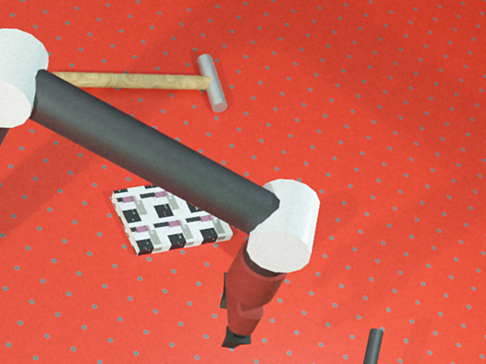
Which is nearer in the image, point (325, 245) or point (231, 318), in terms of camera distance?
point (231, 318)

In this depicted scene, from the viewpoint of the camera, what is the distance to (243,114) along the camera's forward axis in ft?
8.84

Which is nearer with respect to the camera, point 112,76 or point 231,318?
point 231,318

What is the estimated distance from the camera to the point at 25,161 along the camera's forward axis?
8.061 ft

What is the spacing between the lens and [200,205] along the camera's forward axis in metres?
1.90

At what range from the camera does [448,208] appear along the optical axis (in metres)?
2.73

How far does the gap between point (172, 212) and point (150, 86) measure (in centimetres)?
26.7

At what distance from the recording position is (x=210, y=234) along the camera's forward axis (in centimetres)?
247.9

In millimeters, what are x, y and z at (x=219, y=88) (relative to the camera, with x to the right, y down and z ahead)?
(-40, -163, 2675)

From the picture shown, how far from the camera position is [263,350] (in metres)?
2.40

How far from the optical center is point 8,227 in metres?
2.37

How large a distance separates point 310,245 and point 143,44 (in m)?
0.90

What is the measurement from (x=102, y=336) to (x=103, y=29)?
0.63 m

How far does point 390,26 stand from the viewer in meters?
2.98

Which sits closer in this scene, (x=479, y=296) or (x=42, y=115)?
(x=42, y=115)

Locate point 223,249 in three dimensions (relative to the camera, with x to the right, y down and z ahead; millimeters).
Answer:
(-31, 109, 2492)

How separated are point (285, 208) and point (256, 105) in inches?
32.30
